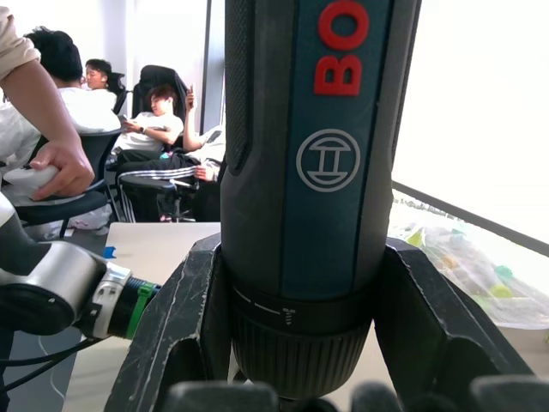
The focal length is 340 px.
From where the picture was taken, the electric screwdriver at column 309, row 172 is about 2.4 inches away.
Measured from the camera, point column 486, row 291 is 21.7 inches away.
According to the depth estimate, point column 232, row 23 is 2.4 inches from the camera.
